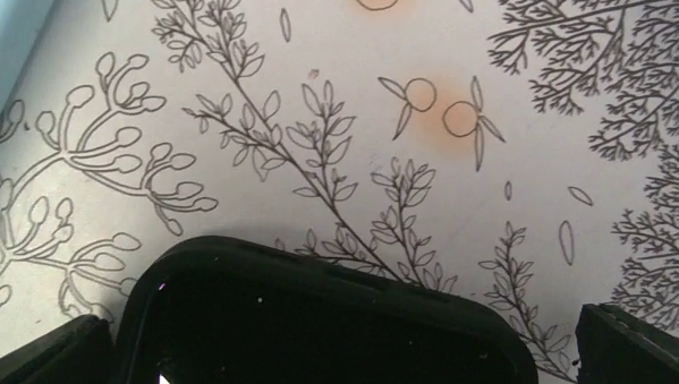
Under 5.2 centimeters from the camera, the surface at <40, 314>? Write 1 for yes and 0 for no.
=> 0
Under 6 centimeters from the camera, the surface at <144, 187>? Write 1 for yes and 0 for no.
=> 0
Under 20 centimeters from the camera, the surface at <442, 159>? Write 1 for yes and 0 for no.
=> 1
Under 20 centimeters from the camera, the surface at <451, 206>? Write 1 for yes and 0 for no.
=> 1
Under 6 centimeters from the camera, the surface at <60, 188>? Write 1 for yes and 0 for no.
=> 0
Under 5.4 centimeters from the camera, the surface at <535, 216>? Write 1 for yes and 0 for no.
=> 0
